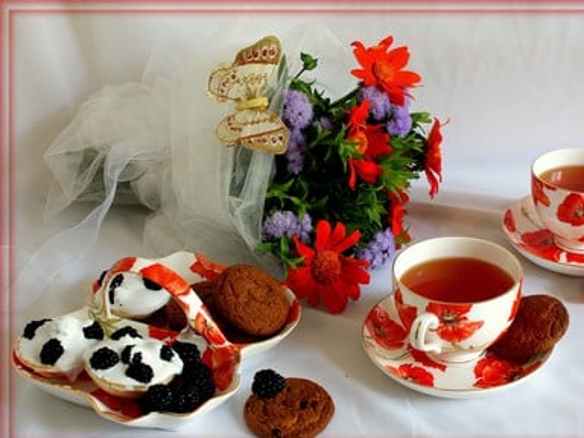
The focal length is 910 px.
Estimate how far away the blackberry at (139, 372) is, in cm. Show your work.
Endpoints: (128, 366), (152, 378)
Real size ≈ 2.3 cm
Size in the image = √((152 - 128)² + (378 - 366)²) = 27 px
Depth = focal length · real size / size in the image = 910 · 2.3 / 27 = 77.5 cm
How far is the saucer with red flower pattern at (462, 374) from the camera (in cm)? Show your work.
Endpoints: (362, 325), (529, 378)
Real size ≈ 15.9 cm
Size in the image = √((529 - 362)² + (378 - 325)²) = 175 px
Depth = focal length · real size / size in the image = 910 · 15.9 / 175 = 82.7 cm
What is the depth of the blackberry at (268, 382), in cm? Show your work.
Endpoints: (252, 384), (285, 384)
Real size ≈ 2.9 cm
Size in the image = 285 - 252 = 33 px
Depth = focal length · real size / size in the image = 910 · 2.9 / 33 = 80.0 cm
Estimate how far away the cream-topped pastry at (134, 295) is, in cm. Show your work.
Endpoints: (106, 296), (171, 296)
Real size ≈ 6.2 cm
Size in the image = 171 - 106 = 65 px
Depth = focal length · real size / size in the image = 910 · 6.2 / 65 = 86.8 cm
